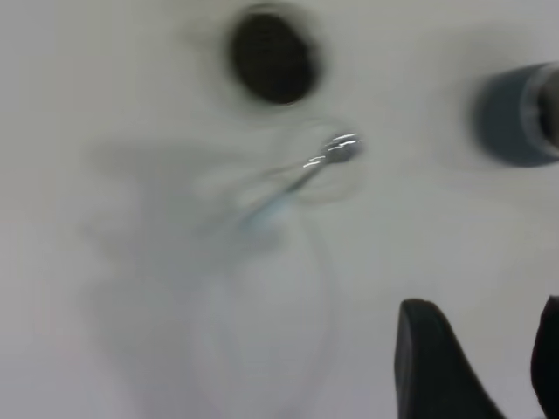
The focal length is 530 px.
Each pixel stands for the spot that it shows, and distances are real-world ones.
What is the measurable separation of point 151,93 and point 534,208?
0.396m

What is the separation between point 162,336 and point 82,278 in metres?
0.090

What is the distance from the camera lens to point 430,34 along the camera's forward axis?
0.528 meters

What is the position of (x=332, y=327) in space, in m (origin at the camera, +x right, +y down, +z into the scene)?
(0.046, 0.111, 0.530)

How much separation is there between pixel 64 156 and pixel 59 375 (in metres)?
0.202

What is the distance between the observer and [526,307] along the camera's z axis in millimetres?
555

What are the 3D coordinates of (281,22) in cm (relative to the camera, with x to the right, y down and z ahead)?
(-0.4, -18.1, 50.1)

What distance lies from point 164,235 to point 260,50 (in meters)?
0.194

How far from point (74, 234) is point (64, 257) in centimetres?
2.3

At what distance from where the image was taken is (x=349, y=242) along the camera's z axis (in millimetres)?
527

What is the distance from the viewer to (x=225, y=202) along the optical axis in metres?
0.508

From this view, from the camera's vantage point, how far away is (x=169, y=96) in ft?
1.622

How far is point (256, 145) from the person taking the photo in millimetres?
508

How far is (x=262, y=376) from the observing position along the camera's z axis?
1.717 ft

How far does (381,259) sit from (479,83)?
0.202m

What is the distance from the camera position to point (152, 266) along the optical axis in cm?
50.3

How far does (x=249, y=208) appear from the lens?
0.511 metres

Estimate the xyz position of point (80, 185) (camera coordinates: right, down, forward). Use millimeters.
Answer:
(-186, -28, 488)
